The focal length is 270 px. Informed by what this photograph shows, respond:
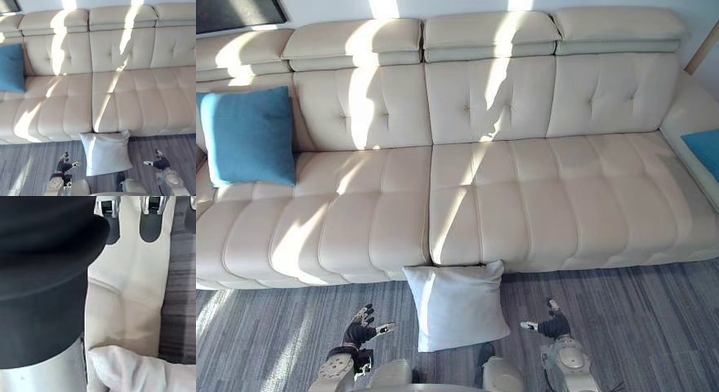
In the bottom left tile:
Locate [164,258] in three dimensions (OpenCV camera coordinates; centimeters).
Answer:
(17.6, -9.4, 71.7)

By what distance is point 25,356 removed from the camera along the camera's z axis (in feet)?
0.230

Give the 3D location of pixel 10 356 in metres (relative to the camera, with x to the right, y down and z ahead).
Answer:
(-0.022, 0.016, 0.070)

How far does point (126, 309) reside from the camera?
1.962 feet

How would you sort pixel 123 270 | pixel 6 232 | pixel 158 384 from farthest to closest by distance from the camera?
pixel 123 270, pixel 158 384, pixel 6 232

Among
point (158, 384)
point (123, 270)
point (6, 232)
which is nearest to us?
point (6, 232)

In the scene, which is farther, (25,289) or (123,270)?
(123,270)

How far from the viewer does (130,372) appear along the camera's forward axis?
43.8 centimetres

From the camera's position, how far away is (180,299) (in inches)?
26.73

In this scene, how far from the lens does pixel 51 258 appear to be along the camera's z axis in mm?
61

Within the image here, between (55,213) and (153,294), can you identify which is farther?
(153,294)

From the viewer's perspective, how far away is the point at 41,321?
0.068 metres

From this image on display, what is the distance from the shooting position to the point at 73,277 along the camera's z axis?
0.068 metres

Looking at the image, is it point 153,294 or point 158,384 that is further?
point 153,294

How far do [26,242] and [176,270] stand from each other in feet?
2.234

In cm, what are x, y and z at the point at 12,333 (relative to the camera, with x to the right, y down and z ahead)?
(-2.0, 0.9, 6.6)

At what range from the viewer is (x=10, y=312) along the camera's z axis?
64mm

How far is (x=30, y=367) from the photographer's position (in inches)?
2.84

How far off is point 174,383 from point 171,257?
373mm

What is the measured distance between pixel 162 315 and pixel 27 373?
653 mm

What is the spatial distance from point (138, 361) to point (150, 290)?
0.257 m

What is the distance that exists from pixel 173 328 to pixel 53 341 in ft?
2.089

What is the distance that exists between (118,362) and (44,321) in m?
0.396
